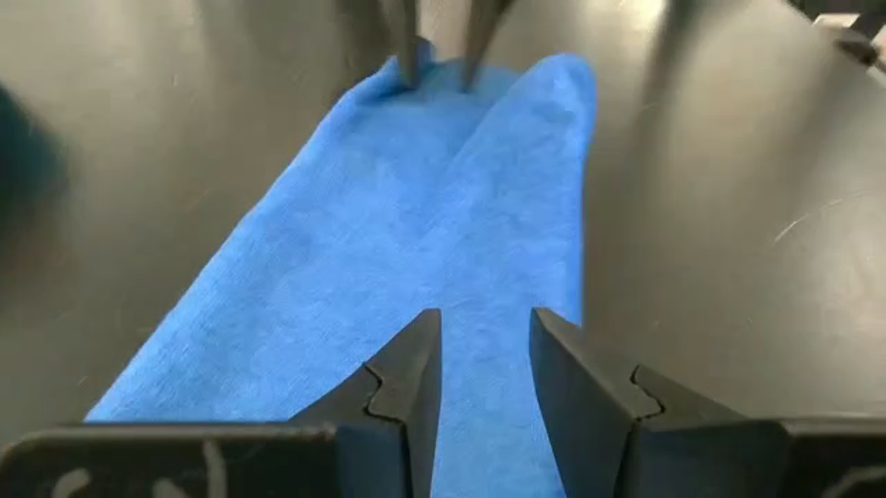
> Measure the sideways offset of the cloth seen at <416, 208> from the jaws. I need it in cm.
Left: 2.4 centimetres.
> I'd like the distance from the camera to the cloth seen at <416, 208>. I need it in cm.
Roughly 19.6 centimetres.
